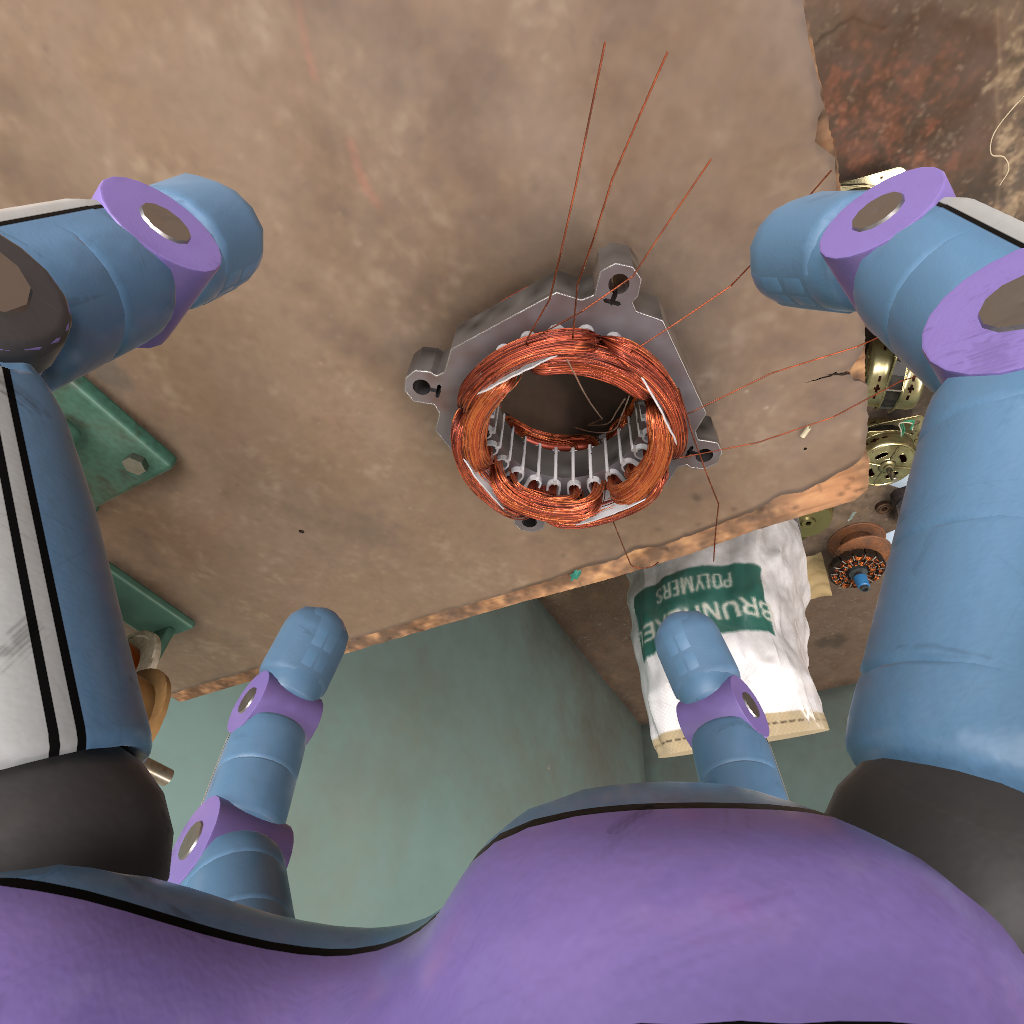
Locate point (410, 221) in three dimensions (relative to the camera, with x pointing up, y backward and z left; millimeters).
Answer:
(133, -285, 47)

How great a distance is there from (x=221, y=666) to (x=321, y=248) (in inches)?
16.61

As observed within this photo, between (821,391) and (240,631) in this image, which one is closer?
(821,391)

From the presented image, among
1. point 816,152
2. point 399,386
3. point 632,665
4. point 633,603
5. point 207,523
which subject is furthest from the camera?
point 632,665

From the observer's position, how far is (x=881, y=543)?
4.406ft

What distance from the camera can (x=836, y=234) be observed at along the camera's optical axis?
0.356ft

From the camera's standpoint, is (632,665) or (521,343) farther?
(632,665)

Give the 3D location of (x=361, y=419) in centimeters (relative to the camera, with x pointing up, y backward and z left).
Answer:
(5.4, -36.5, 8.8)

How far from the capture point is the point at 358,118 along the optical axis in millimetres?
258

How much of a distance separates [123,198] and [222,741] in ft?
2.387

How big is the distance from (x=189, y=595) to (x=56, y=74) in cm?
35.4

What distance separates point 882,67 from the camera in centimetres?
81.0

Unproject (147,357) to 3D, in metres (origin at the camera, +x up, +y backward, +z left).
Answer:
(0.086, -0.346, 0.202)

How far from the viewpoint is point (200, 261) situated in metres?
0.105

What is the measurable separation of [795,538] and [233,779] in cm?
107.3

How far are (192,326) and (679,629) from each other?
29.2cm

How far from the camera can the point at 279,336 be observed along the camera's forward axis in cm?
33.1

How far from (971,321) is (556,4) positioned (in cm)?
22.7

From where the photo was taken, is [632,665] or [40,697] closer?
[40,697]

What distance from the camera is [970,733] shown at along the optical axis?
1.97 inches

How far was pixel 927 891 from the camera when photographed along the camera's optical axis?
29 millimetres

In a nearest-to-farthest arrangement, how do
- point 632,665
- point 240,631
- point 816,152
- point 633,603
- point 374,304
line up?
point 816,152
point 374,304
point 240,631
point 633,603
point 632,665

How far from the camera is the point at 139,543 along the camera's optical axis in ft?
1.501
